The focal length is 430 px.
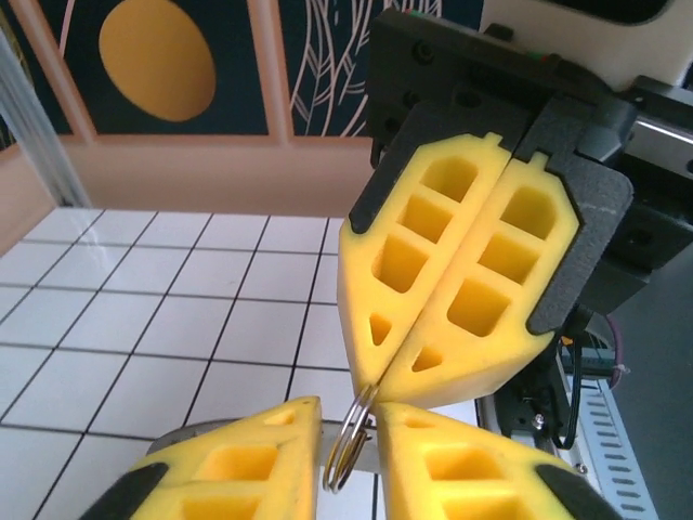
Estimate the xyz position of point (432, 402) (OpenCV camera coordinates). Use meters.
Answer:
(0.020, 0.032, 0.097)

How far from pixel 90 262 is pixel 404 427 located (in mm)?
691

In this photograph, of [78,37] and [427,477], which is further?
[78,37]

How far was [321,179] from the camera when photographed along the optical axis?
737 mm

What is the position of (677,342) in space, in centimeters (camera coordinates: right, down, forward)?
(38.4, 9.3, 48.9)

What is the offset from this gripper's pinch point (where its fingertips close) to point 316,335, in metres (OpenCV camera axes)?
(-0.035, 0.054, 0.429)

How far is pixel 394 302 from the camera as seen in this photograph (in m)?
0.092

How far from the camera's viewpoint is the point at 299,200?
0.768m

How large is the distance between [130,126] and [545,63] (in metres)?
0.762

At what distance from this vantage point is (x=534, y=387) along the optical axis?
0.439m

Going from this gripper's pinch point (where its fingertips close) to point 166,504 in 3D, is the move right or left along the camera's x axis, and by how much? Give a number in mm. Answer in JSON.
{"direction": "left", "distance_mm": 25}

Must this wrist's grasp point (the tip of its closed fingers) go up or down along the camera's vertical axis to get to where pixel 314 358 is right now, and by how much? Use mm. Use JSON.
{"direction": "down", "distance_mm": 76}

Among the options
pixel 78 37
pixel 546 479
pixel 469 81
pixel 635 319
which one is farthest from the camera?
pixel 78 37

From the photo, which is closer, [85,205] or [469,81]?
[469,81]

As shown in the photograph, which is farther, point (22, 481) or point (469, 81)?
point (22, 481)

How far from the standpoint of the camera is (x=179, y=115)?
0.699 metres

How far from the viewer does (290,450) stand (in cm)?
6.9

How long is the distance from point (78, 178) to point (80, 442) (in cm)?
55.5

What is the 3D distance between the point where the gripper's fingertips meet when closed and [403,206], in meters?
0.049

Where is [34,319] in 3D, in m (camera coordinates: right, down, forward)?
(-0.410, 0.075, 0.560)

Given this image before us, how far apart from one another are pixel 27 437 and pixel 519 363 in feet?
1.719

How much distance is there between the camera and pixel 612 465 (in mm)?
391

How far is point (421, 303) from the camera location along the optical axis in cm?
9.1

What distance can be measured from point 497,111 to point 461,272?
42 mm

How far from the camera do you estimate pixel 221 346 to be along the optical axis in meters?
0.515

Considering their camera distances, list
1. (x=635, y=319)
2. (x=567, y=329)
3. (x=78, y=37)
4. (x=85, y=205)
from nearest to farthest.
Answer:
(x=567, y=329), (x=635, y=319), (x=78, y=37), (x=85, y=205)
